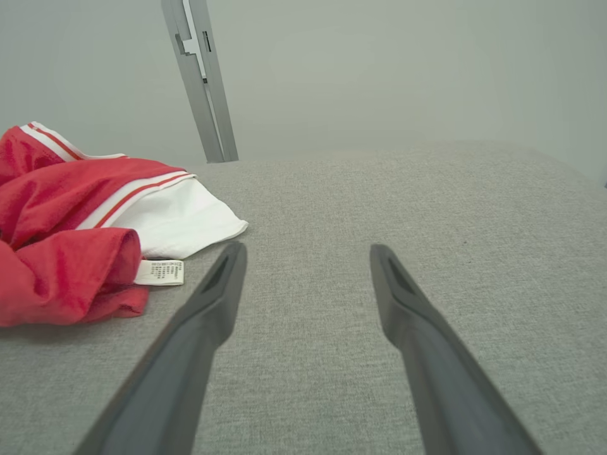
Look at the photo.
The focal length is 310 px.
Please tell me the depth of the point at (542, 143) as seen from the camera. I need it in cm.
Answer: 73.2 cm
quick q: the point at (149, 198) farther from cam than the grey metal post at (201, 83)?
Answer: No
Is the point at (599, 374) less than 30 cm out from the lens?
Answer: Yes
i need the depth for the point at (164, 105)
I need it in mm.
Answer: 645 mm
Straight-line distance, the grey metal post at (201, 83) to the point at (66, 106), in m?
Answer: 0.297 m
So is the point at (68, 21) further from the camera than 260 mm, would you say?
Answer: Yes
